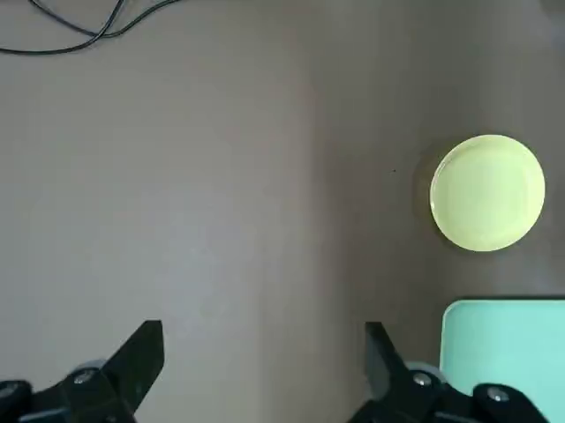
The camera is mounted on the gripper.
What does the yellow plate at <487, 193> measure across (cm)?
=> 19.2 cm
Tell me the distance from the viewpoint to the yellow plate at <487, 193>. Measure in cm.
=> 55.5 cm
